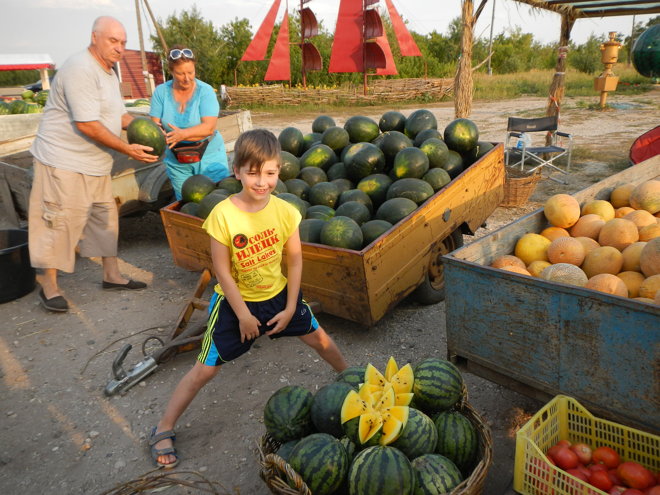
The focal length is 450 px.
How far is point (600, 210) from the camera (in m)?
3.553
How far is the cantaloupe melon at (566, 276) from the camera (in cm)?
270.5
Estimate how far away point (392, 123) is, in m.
5.391
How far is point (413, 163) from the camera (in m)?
4.344
